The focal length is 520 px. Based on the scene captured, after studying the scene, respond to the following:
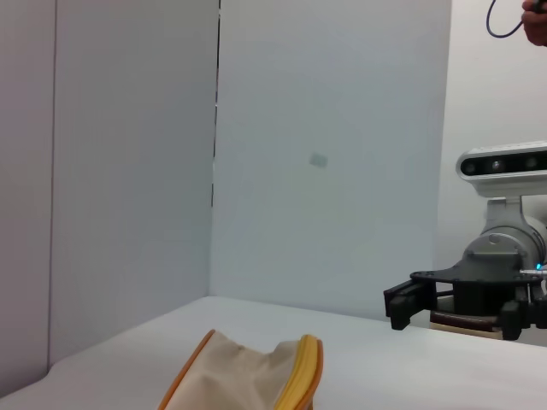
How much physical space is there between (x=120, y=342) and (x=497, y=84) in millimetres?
1124

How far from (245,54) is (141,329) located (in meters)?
0.485

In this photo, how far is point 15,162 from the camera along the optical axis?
0.522m

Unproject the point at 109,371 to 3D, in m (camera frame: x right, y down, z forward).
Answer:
(-0.173, 0.181, 0.576)

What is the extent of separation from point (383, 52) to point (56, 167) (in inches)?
21.02

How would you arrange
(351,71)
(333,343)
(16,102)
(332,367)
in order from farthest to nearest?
(351,71) > (333,343) > (332,367) > (16,102)

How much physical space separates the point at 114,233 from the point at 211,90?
1.117 feet

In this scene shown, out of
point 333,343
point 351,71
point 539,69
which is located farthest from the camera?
point 539,69

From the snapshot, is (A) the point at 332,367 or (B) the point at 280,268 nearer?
(A) the point at 332,367

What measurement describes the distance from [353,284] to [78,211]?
0.457 meters

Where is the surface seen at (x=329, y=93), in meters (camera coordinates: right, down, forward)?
(0.102, -0.189, 0.864)

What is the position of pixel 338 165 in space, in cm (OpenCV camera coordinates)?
(11.8, -7.0, 86.4)

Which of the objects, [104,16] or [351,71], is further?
[351,71]

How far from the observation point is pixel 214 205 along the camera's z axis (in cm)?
91.9

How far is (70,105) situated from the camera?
1.939ft

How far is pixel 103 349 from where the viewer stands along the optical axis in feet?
2.106

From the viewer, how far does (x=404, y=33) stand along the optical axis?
2.724 feet

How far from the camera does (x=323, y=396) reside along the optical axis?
544 millimetres

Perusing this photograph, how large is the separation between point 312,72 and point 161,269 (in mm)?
405

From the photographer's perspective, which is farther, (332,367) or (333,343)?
(333,343)

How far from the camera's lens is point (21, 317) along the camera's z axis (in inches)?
21.14

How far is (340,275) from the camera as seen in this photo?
0.867m

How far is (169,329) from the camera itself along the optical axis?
73.1cm
